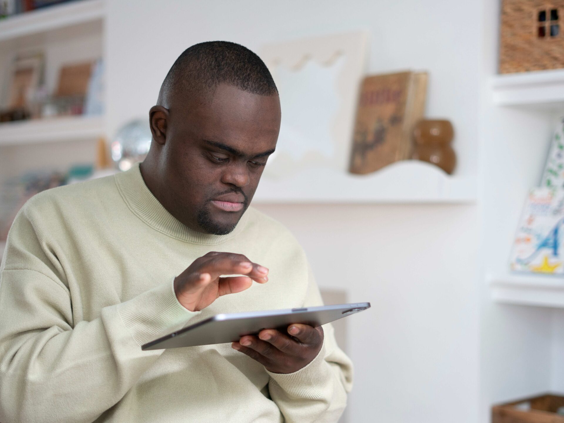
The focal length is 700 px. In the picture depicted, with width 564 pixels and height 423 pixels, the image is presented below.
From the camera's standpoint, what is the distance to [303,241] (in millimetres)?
2003

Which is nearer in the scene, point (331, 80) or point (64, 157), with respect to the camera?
point (331, 80)

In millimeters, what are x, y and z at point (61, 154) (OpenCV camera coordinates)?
(-987, -257, 3197)

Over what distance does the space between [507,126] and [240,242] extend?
0.86m

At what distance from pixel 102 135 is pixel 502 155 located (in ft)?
5.08

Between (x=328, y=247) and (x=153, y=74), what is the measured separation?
0.91 m

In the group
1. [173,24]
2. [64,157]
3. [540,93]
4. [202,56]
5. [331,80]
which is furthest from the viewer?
[64,157]

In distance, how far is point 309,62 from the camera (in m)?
1.98

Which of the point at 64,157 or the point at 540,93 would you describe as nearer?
the point at 540,93

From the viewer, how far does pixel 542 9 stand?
5.43 ft

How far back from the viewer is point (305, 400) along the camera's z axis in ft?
3.85

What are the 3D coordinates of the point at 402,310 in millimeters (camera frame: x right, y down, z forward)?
(314, 257, 1813)

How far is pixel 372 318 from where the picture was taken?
1.87 metres

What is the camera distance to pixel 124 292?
1.11 meters

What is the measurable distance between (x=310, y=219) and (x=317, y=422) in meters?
0.82

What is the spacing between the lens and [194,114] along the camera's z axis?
1073mm

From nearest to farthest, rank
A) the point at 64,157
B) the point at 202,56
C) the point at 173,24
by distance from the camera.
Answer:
the point at 202,56 → the point at 173,24 → the point at 64,157

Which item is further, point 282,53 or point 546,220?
point 282,53

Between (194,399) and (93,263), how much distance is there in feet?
0.86

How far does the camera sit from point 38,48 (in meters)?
3.28

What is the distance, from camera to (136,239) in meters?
1.14

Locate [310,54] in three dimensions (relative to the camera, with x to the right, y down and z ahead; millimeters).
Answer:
(79, -442, 1974)

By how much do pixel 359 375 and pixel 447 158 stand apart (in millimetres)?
637
